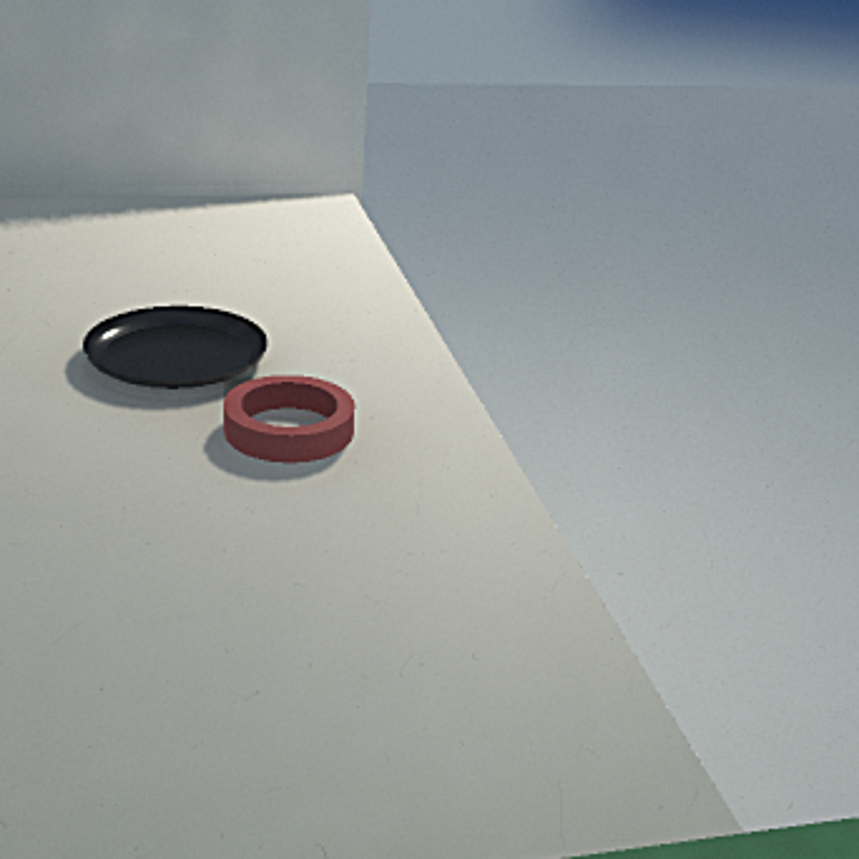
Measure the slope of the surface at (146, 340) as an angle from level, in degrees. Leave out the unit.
1
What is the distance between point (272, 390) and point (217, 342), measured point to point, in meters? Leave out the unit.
0.131
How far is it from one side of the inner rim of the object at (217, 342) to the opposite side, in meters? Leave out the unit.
0.155
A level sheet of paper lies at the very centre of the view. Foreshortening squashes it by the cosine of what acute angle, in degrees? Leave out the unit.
62
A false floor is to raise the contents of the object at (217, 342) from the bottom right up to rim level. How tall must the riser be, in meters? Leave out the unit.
0.014
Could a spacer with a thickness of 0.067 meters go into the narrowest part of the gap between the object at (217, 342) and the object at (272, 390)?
no
